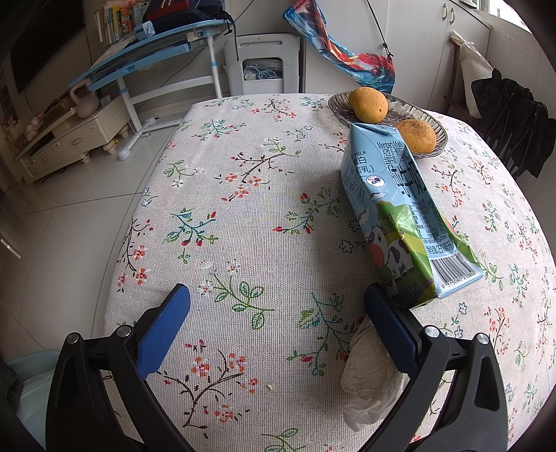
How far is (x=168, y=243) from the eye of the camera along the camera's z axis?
0.422ft

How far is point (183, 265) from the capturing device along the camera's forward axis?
0.120 metres

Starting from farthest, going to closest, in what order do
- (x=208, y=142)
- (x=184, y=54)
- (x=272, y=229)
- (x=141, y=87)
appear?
(x=141, y=87)
(x=184, y=54)
(x=208, y=142)
(x=272, y=229)

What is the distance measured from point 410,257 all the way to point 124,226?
2.895ft

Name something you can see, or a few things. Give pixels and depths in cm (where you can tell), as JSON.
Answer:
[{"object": "low cabinet", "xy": [69, 135]}, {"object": "blue desk", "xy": [156, 51]}, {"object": "crumpled white tissue", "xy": [368, 378], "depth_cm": 6.9}, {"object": "floral tablecloth", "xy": [243, 208], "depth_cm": 14.5}]

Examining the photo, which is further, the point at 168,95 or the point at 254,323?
the point at 168,95

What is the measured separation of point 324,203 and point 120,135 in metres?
1.532

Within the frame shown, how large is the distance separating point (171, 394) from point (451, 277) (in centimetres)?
14.8

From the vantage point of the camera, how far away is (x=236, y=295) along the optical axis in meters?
0.111

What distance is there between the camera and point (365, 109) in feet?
0.639

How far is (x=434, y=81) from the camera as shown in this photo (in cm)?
76.0

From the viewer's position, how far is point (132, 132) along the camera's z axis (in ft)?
3.568

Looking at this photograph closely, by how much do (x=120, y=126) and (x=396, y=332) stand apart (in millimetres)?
1524

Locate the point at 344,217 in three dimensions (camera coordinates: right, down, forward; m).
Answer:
(0.046, -0.006, 0.139)

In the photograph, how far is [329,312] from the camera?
105mm

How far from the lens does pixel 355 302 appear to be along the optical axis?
107mm

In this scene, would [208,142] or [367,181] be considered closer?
[367,181]

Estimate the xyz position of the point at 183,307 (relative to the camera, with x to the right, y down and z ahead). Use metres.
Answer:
(-0.049, 0.043, 0.100)
